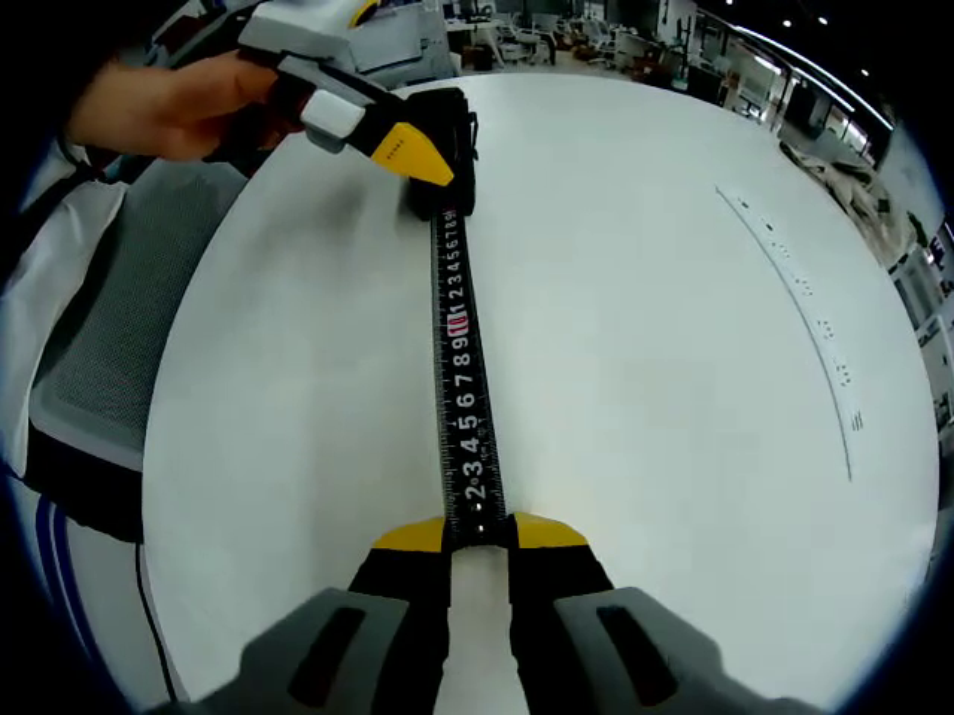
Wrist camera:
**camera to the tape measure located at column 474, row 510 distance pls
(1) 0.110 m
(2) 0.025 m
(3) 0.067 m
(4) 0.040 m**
1

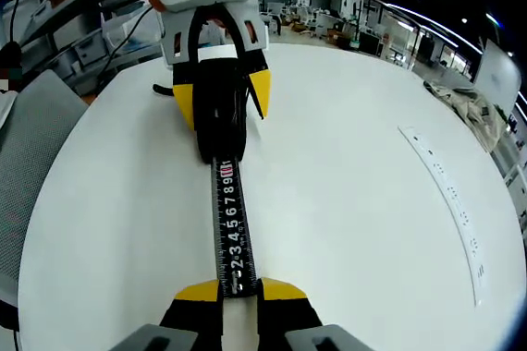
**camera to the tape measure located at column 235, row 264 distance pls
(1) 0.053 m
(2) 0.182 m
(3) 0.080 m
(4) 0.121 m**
4

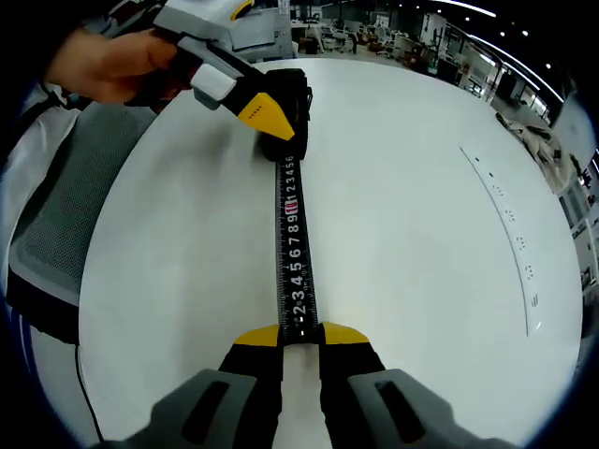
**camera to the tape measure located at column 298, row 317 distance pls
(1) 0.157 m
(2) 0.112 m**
2

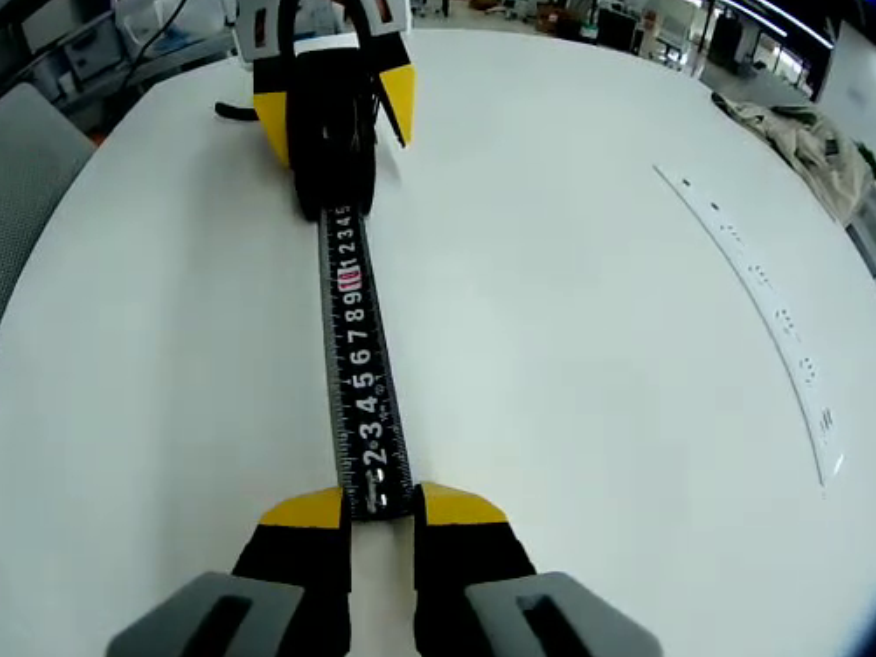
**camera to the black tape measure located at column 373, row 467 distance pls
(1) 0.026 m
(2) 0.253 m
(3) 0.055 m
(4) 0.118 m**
4

